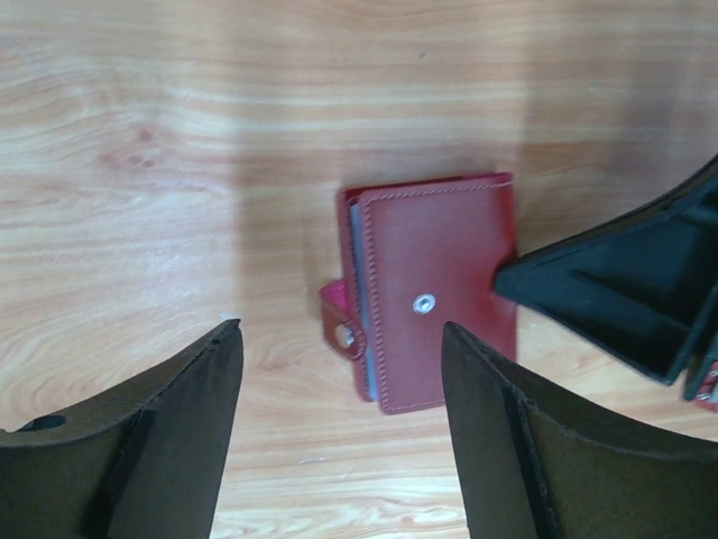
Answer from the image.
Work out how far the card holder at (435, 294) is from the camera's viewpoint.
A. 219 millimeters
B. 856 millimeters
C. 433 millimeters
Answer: A. 219 millimeters
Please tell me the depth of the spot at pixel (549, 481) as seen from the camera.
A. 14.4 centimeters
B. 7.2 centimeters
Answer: B. 7.2 centimeters
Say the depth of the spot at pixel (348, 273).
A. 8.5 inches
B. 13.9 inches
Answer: A. 8.5 inches
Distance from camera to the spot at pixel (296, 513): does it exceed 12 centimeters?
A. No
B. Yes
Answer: B. Yes
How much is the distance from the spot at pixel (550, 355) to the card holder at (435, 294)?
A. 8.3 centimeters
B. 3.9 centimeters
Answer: A. 8.3 centimeters
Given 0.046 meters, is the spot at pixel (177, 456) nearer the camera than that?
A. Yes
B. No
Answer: B. No
